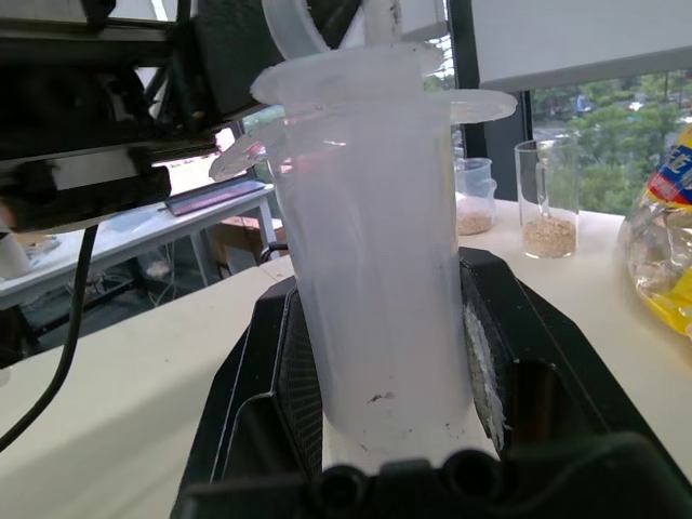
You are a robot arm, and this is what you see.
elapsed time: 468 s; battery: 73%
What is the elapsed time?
The elapsed time is 468 s.
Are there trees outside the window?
Yes, green trees.
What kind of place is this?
A lab or workshop with pale tables
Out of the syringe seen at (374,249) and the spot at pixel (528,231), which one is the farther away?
the spot at pixel (528,231)
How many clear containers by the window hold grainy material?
There are two.
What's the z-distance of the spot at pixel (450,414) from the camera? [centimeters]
about 8.3 cm
